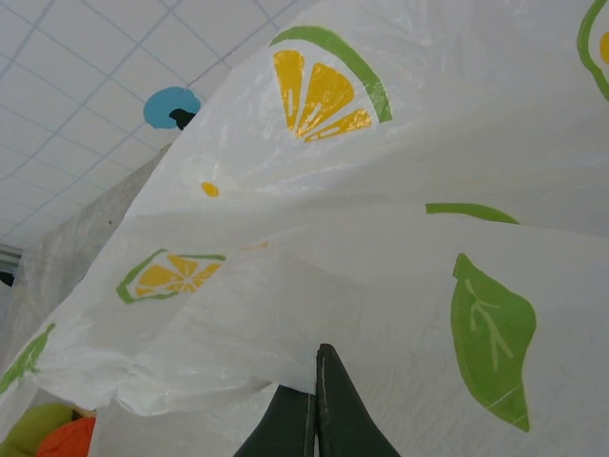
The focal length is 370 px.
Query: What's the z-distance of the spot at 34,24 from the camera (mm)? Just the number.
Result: 391
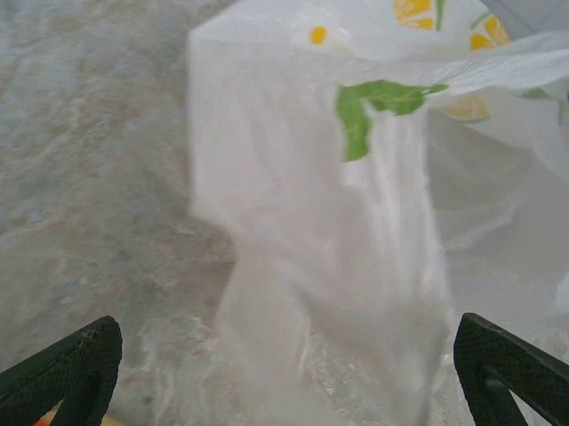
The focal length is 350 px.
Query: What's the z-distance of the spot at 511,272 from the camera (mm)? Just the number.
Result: 319
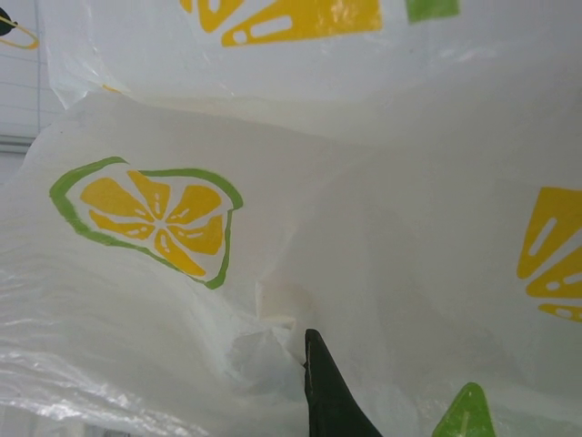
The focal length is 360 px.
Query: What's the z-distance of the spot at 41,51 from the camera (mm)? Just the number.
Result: 559
